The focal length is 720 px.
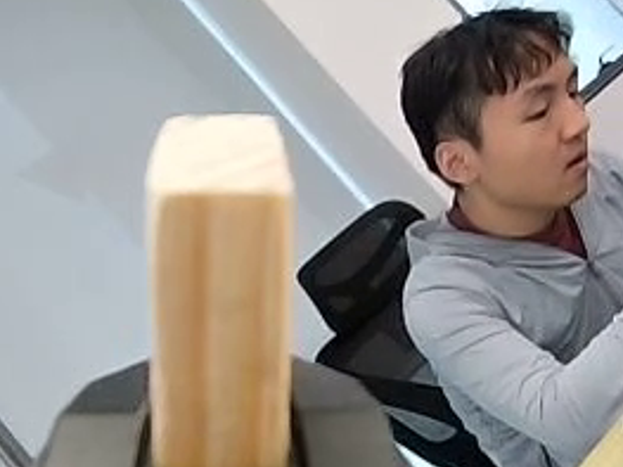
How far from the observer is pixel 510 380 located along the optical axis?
868 millimetres

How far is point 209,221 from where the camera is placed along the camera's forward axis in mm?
65

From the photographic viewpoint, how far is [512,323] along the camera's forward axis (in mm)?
949

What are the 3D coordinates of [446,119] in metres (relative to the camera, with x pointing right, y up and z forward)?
(0.165, 0.138, 0.952)

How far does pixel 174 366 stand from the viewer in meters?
0.067

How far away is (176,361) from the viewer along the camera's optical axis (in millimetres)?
66

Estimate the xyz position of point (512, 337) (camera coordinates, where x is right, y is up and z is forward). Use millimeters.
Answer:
(244, -130, 907)

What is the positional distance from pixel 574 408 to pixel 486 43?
1.448 feet

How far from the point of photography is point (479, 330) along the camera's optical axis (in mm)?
915

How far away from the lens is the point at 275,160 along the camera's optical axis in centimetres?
7.2

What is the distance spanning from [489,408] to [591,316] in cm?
20.4

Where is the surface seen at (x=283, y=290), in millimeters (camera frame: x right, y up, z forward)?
(-3, -5, 67)

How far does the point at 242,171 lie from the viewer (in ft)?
0.223

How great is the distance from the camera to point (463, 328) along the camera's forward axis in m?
0.923
